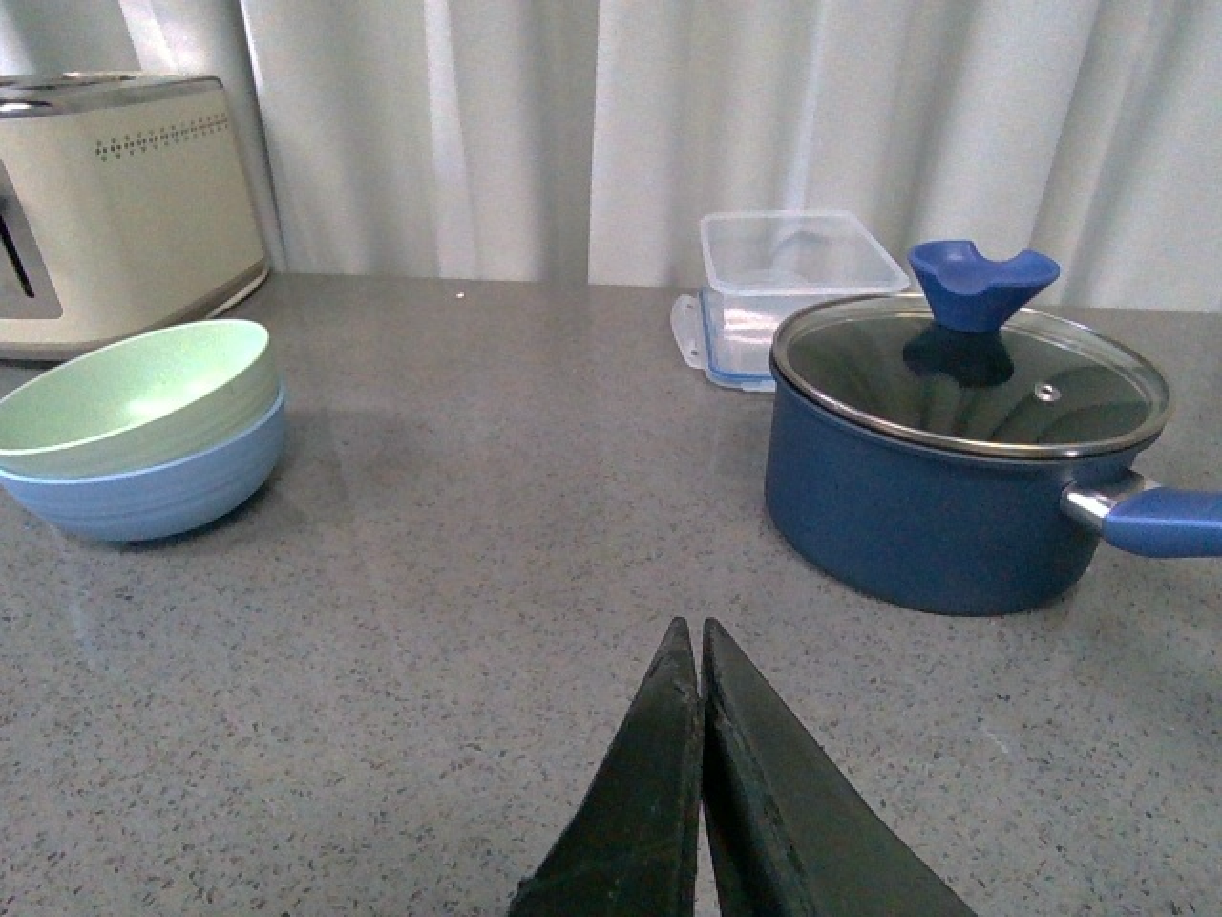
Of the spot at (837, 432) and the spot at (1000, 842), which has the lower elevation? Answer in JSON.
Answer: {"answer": "spot at (1000, 842)"}
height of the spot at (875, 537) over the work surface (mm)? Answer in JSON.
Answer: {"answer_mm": 34}
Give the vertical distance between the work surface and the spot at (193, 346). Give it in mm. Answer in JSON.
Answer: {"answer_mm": 64}
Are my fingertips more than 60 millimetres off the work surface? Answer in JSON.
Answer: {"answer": true}
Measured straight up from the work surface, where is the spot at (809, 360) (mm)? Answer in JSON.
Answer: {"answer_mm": 89}
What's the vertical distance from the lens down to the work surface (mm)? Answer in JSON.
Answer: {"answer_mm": 222}
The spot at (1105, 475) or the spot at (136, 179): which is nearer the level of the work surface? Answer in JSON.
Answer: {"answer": "spot at (1105, 475)"}
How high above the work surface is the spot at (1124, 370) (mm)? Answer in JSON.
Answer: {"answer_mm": 90}
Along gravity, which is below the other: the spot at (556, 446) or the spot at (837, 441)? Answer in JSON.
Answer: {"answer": "spot at (556, 446)"}
